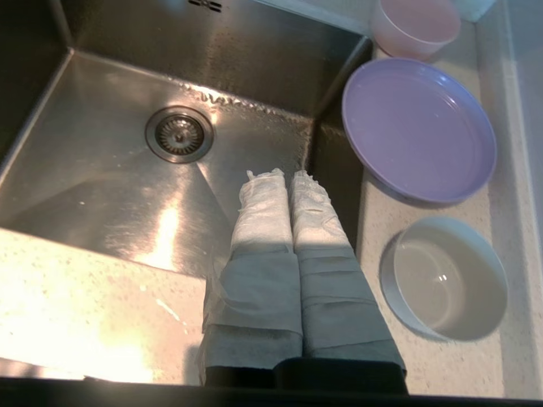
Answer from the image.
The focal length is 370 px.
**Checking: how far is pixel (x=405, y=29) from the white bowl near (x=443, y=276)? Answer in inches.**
13.6

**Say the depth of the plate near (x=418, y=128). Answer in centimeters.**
45.8

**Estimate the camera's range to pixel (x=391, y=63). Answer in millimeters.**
468

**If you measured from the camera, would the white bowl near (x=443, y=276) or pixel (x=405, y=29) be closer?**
white bowl near (x=443, y=276)

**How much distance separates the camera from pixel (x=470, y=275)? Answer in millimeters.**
401

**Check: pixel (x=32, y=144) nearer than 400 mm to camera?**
No.

